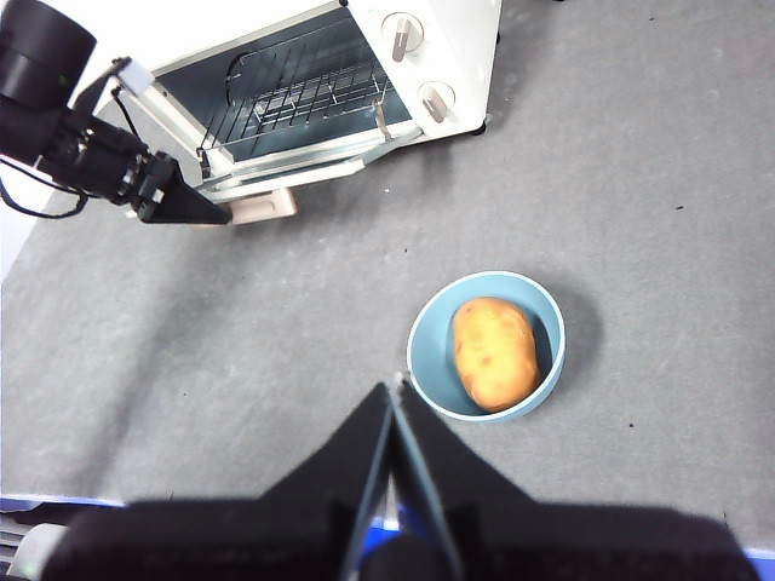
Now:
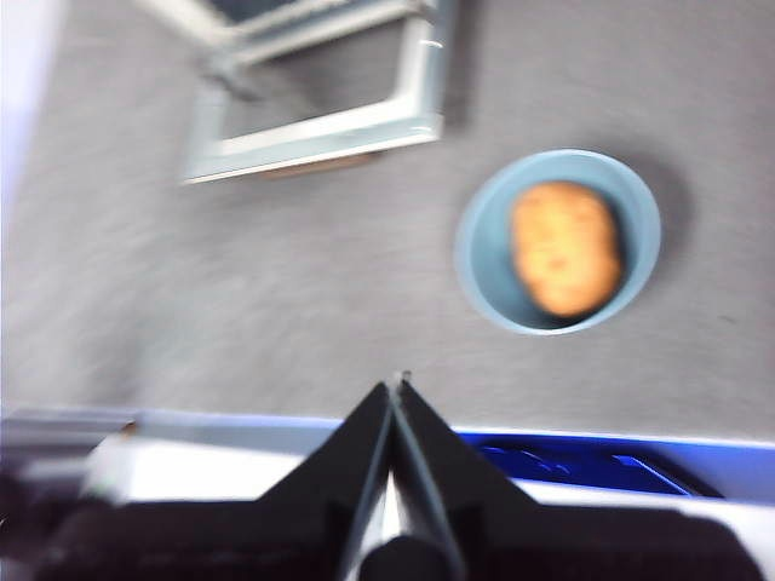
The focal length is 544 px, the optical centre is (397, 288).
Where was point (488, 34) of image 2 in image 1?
[447, 186]
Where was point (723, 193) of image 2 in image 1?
[624, 319]
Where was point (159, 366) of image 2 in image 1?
[109, 454]
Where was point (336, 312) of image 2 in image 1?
[290, 407]
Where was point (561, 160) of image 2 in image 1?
[493, 280]
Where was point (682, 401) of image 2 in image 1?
[591, 497]
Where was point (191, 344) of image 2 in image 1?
[146, 433]
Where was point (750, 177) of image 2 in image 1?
[645, 307]
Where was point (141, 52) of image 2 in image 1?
hidden
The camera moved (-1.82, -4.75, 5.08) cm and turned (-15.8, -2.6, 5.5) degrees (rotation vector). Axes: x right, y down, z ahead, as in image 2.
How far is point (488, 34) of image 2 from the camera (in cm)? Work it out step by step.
Match in image 1: (447, 186)
Lens distortion: small
With the camera's turn undone = (447, 186) rotated by (15.8, 2.6, -5.5) degrees = (460, 11)
Shift in x = 460 - 488 = -28 px
Pixels from centre = 460 - 397 = 63 px
Depth = (focal length * move right - pixels from centre * move ahead) / shift = (544 * (-1.82) - 63 * 5.08) / (-28) = (-990.08 - 320.04) / (-28) = -1310.12 / (-28) = 46.8 cm
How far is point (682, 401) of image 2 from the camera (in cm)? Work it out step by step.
Match in image 1: (591, 497)
Lens distortion: small
With the camera's turn undone = (591, 497) rotated by (15.8, 2.6, -5.5) degrees = (618, 321)
Shift in y = 321 - 401 = -80 px
Pixels from centre = 321 - 288 = 33 px
Depth = (focal length * move down - pixels from centre * move ahead) / shift = (544 * (-4.75) - 33 * 5.08) / (-80) = (-2584 - 167.64) / (-80) = -2751.64 / (-80) = 34.4 cm
